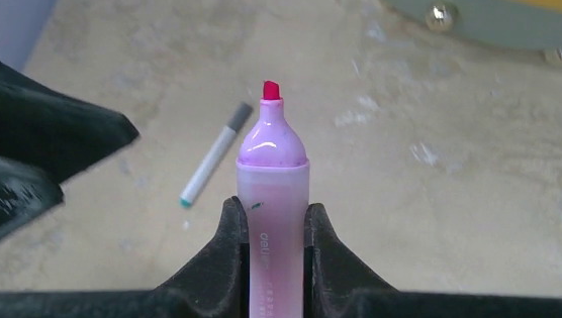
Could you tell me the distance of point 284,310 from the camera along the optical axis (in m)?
0.136

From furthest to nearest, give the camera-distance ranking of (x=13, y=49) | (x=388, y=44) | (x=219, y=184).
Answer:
(x=13, y=49) → (x=219, y=184) → (x=388, y=44)

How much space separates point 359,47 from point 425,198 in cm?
15.9

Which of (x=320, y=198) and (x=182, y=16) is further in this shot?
(x=182, y=16)

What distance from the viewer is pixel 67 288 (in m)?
0.491

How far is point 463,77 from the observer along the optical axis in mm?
365

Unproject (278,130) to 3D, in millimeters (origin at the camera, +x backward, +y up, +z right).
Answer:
(-132, 8, -1)

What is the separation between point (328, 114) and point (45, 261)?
1.251 ft

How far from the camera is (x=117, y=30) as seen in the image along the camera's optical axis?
59.2cm

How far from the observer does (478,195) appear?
0.332m

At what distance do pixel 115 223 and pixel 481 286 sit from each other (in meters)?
0.375

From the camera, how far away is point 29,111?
189 mm

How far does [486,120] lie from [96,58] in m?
0.496

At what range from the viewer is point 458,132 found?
35.3 cm

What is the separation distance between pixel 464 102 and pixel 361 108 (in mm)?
88

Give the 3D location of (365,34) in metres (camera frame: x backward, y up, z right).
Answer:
(-0.419, 0.119, 0.081)

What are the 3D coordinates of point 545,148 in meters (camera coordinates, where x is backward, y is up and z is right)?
(-0.322, 0.008, 0.197)

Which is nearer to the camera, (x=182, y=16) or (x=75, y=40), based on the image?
(x=182, y=16)

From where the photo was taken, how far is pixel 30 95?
18.5 centimetres

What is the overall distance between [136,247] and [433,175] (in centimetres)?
31.0

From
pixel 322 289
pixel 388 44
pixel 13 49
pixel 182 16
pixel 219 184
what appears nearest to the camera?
pixel 322 289

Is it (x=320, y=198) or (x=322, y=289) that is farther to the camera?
(x=320, y=198)

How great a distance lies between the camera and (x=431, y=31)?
390mm
